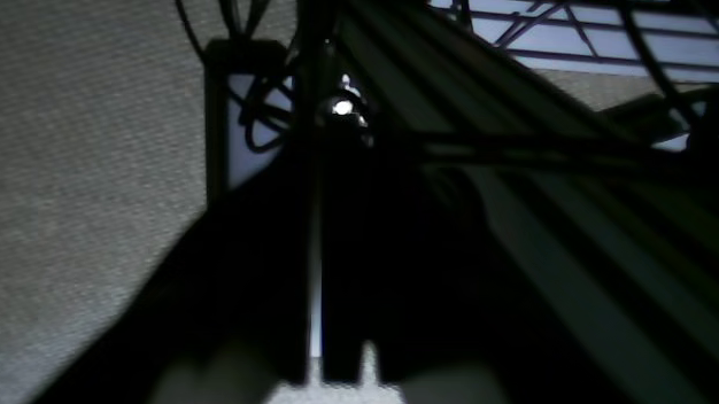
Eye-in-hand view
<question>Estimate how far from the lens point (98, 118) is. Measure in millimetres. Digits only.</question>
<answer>712</answer>
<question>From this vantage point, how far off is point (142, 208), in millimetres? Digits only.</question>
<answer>768</answer>
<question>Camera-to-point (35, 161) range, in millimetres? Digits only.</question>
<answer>718</answer>
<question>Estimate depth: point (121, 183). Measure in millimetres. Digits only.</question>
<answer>750</answer>
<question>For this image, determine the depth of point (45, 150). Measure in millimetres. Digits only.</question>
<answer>715</answer>
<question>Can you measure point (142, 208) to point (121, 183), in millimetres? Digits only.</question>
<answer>41</answer>
